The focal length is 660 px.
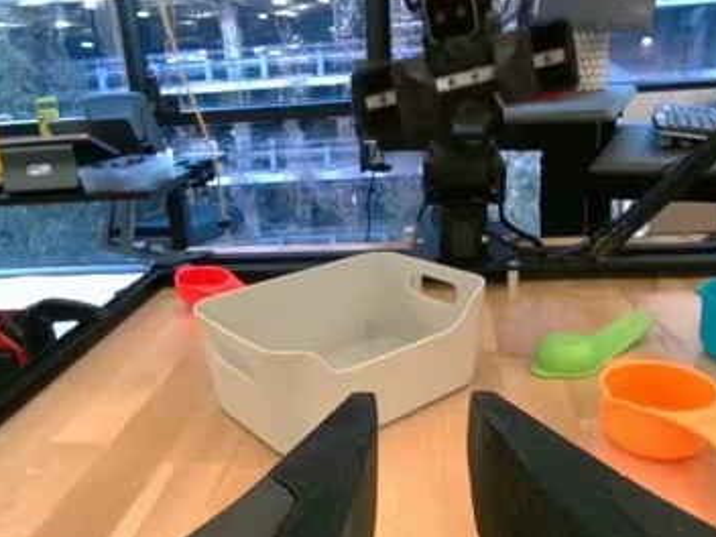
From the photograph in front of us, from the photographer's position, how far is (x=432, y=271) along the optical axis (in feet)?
1.85

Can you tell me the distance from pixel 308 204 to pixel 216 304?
291.9 centimetres

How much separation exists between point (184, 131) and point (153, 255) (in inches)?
29.71

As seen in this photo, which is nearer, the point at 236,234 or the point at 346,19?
the point at 346,19

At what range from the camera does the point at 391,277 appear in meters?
0.61

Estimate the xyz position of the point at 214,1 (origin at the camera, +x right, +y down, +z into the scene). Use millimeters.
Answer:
(-689, -1283, 3224)

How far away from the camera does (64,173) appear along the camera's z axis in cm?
203.7

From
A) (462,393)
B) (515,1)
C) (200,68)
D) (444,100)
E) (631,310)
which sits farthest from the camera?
(200,68)

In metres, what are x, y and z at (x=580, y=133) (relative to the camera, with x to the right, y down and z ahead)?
(0.367, -0.222, 1.095)

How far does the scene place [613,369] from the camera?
0.44 meters

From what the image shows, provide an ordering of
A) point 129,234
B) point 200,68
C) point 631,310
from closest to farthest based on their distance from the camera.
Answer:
1. point 631,310
2. point 129,234
3. point 200,68

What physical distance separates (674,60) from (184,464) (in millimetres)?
3616

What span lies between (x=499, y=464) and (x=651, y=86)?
3773 millimetres

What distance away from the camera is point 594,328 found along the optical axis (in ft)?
2.00

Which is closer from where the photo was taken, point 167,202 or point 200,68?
point 167,202

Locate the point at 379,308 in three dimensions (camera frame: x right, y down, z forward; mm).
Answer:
(20, 38, 629)

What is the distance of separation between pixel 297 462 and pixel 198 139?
3.46 m

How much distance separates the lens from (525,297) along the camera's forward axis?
0.70 metres

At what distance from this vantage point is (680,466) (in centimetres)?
40.1

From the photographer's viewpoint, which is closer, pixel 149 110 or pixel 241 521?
pixel 241 521

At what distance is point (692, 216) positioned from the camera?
1.03 m

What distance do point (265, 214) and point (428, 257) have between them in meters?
2.74

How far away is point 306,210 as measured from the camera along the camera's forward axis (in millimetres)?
3414
